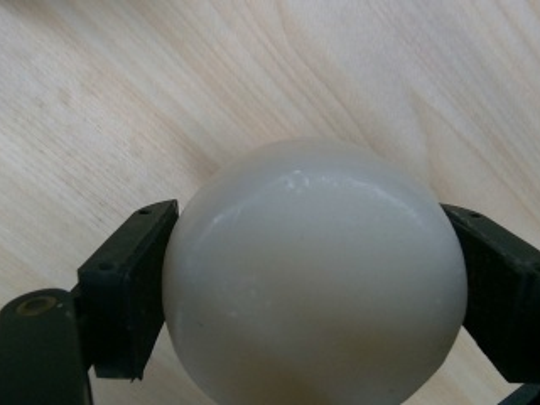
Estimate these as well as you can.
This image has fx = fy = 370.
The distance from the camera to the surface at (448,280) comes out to 7.5 centimetres.
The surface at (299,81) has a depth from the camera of 13.3 centimetres.
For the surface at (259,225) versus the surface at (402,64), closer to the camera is the surface at (259,225).
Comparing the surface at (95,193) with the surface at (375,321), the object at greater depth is the surface at (95,193).
